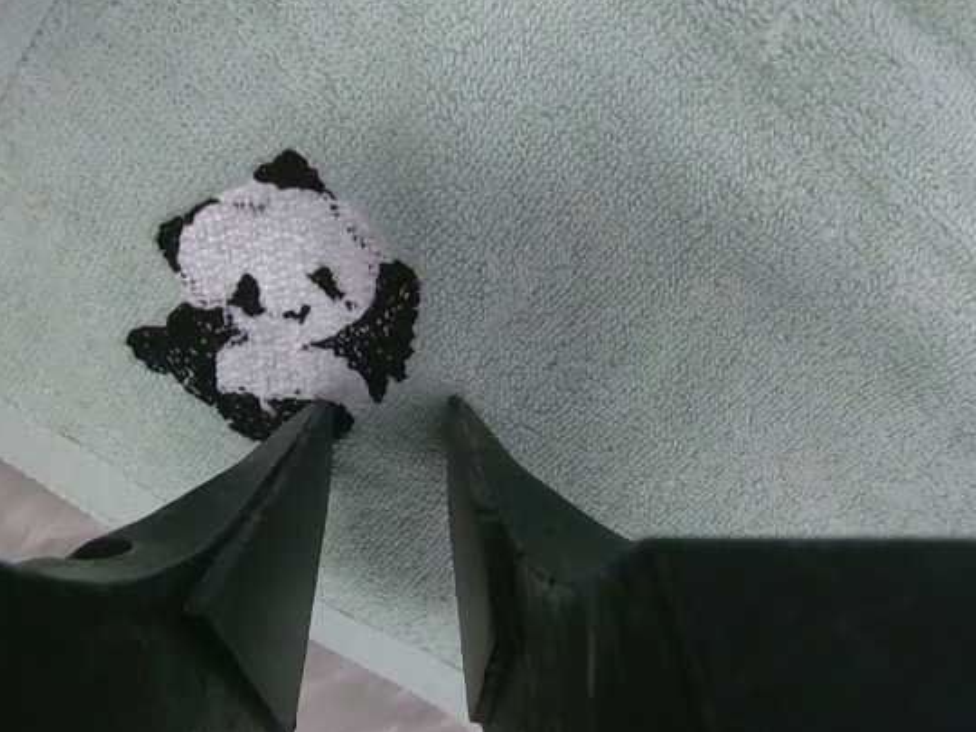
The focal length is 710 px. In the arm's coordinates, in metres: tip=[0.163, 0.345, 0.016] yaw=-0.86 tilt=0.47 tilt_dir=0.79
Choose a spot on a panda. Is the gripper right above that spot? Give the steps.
Panda: at (295, 317)
Where the gripper would land: (387, 411)
Offset right in the picture ≈ -0.019 m
Offset up in the picture ≈ 0.021 m
Picture right, in the arm's axes = (cos(yaw), sin(yaw)) = (cos(-0.86), sin(-0.86)) = (0.652, -0.758)
Picture up, in the arm's axes = (-sin(yaw), cos(yaw)) = (0.758, 0.652)
Move = offset right × picture right + offset up × picture up = -0.019 × (0.652, -0.758) + 0.021 × (0.758, 0.652) = (0.004, 0.028) m
Goal = tip + move = (0.163, 0.345) + (0.004, 0.028) = (0.167, 0.373) m
Length of the move = √(0.004² + 0.028²) = 0.028 m
Lined up (within 0.02 m)? 0.028 ≥ 0.02, so no
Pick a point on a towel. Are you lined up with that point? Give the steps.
Towel: at (660, 141)
Where the gripper would land: (387, 411)
Offset right in the picture ≈ 0.050 m
Offset up in the picture ≈ 0.056 m
Picture right, in the arm's axes = (cos(yaw), sin(yaw)) = (cos(-0.86), sin(-0.86)) = (0.652, -0.758)
Picture up, in the arm's axes = (-sin(yaw), cos(yaw)) = (0.758, 0.652)
Move = offset right × picture right + offset up × picture up = 0.050 × (0.652, -0.758) + 0.056 × (0.758, 0.652) = (0.075, -0.001) m
Goal = tip + move = (0.163, 0.345) + (0.075, -0.001) = (0.238, 0.344) m
Length of the move = √(0.075² + (-0.001)²) = 0.075 m
Lined up (within 0.02 m)? 0.075 ≥ 0.02, so no
